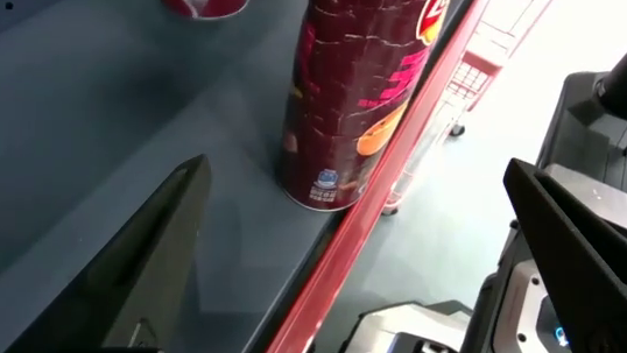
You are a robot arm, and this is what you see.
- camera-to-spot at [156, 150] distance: 0.266 metres
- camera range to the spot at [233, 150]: 0.274 metres
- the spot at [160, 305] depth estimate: 0.091 metres
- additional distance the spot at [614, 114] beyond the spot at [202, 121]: 0.171 metres
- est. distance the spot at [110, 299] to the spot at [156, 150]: 0.206 metres
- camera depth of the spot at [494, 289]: 0.385 metres
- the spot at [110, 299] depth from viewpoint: 0.076 metres
